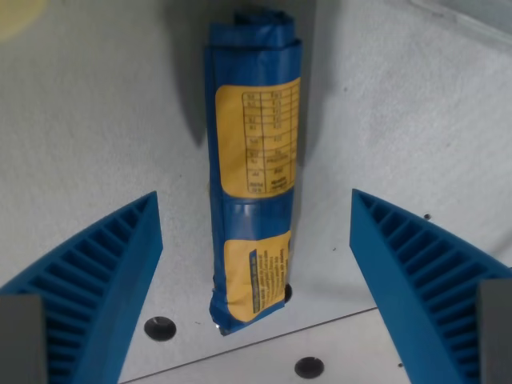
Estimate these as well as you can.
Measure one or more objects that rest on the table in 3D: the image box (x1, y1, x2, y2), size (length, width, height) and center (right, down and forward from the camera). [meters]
1. blue plastic package: [205, 10, 302, 333], [0.146, 0.037, 0.032], [-0.002, -0.004, 0.221] m

